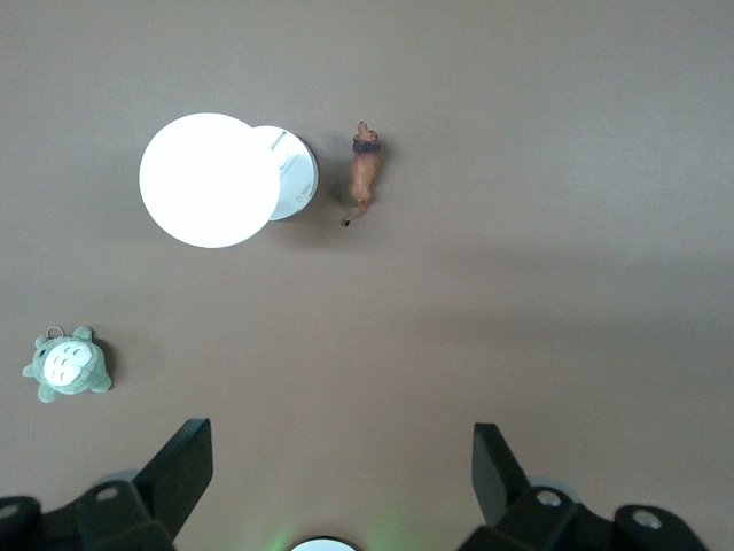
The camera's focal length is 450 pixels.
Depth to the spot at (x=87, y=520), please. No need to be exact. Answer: About 10 centimeters
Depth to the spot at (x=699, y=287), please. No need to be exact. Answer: About 62 centimeters
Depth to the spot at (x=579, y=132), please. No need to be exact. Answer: About 58 centimeters
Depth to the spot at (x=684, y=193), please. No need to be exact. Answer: About 59 centimeters
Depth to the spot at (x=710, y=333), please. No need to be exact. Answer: About 63 centimeters
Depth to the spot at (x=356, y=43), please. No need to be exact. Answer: About 56 centimeters
